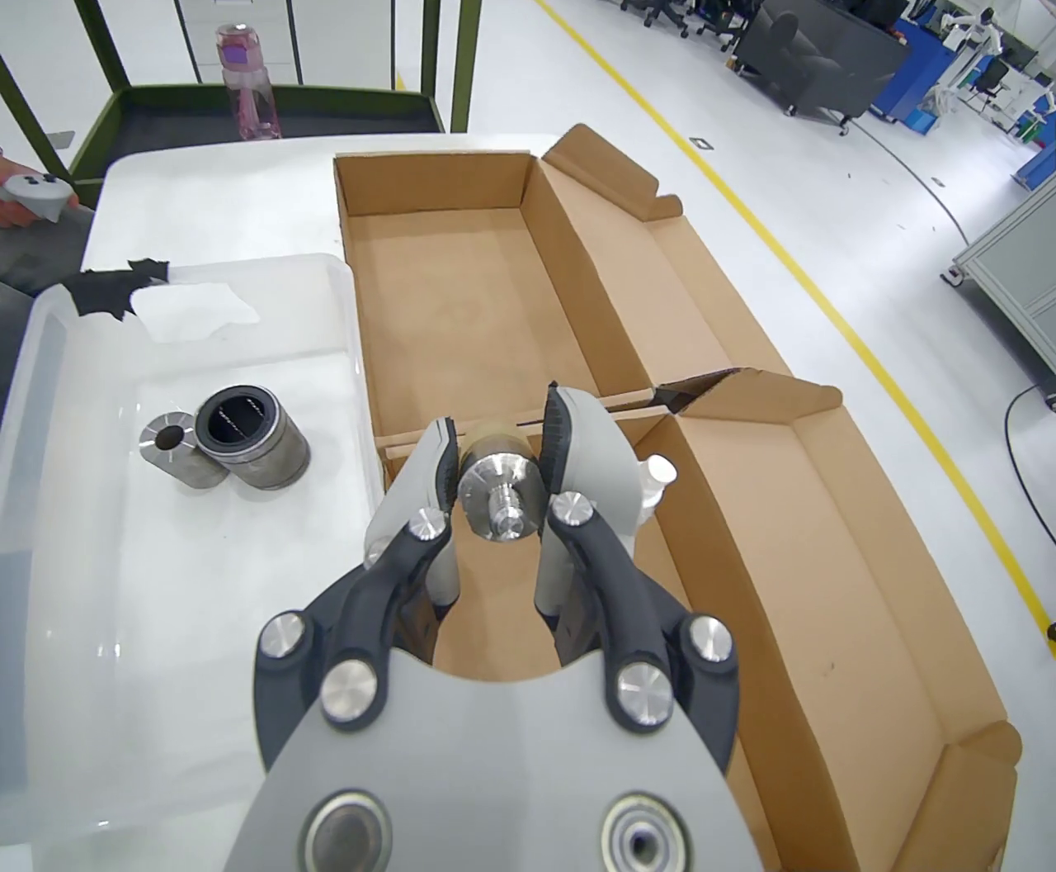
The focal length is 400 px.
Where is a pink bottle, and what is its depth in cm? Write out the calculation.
Position in the image: (244, 81)
Edges: (226, 88), (269, 77)
Size in the image = √((269 − 226)² + (88 − 77)²) = 44 px
Physical size ≈ 7.4 cm
Depth = focal length × physical size ÷ size in the image = 400 × 7.4 ÷ 44 = 67.3 cm
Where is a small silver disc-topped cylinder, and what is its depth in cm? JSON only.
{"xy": [174, 451], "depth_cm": 24.8}
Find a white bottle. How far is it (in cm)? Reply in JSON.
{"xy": [656, 476], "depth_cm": 19.0}
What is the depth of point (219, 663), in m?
0.24
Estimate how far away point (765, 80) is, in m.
2.95
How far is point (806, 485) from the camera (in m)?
0.36
